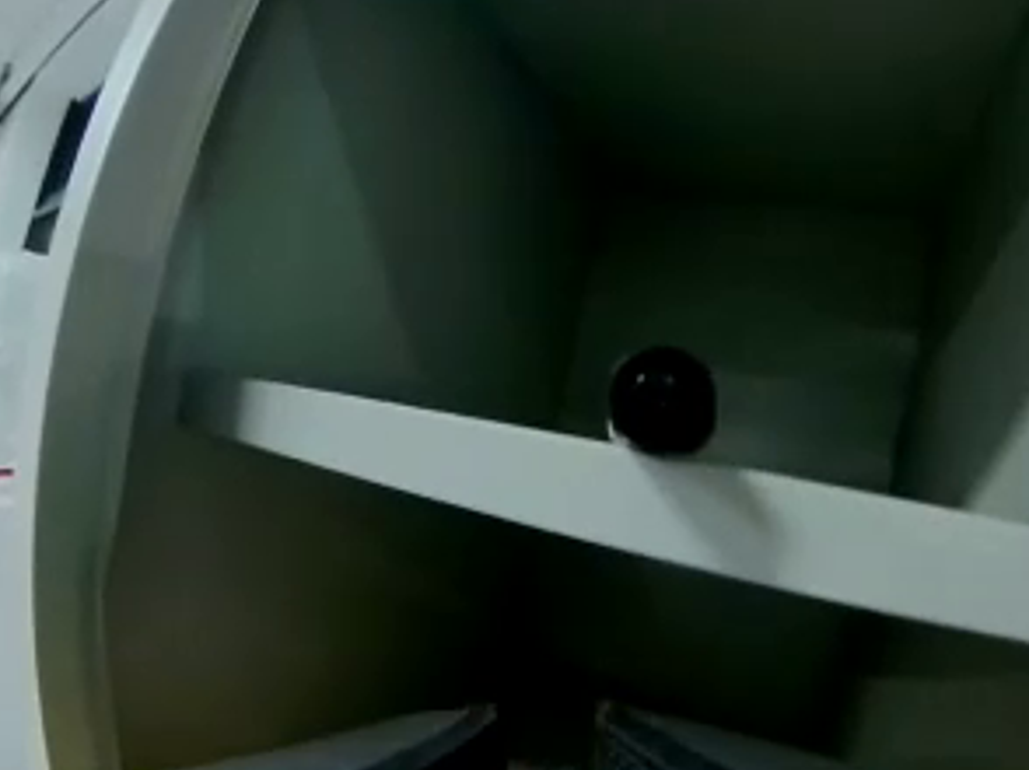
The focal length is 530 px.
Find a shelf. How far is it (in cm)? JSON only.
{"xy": [831, 537], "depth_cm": 8.6}
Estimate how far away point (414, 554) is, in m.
0.320
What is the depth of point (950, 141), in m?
0.271
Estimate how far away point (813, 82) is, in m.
0.261
